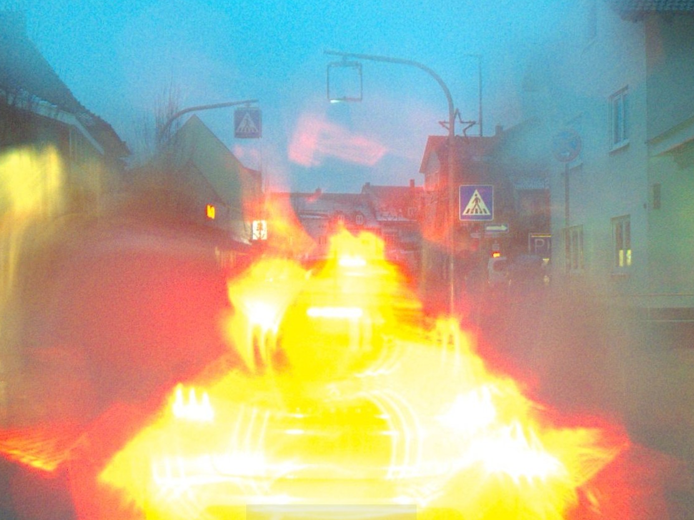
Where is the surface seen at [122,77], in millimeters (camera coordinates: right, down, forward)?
(-6265, -4845, 28292)

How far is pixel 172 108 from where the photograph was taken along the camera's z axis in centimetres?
3330

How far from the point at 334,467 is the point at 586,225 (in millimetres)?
22679

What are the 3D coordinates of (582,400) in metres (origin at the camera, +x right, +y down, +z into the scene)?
(2.56, 1.46, 10.91)

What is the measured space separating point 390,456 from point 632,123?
1930 centimetres

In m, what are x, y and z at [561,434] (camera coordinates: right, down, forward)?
(1.93, 1.49, 9.01)

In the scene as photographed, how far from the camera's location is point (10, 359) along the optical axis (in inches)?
690

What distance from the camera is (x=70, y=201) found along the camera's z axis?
114ft

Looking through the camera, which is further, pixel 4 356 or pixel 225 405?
pixel 4 356

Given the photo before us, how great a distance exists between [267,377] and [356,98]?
18.3 m

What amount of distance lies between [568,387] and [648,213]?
1022 centimetres

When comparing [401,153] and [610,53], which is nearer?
[401,153]

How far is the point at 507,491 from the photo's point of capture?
4.31m

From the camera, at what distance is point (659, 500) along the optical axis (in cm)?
651

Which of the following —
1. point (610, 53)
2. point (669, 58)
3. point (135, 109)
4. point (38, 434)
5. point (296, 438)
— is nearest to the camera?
point (296, 438)

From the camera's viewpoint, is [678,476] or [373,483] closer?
[373,483]

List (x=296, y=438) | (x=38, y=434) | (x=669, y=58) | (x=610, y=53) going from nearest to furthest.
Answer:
1. (x=296, y=438)
2. (x=38, y=434)
3. (x=669, y=58)
4. (x=610, y=53)

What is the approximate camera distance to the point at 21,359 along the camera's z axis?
1694 cm

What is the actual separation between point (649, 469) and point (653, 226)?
14594 mm

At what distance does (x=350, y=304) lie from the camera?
15.4 ft

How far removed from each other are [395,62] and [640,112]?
541 centimetres

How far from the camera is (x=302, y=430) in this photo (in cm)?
420

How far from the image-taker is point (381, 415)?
13.9 ft
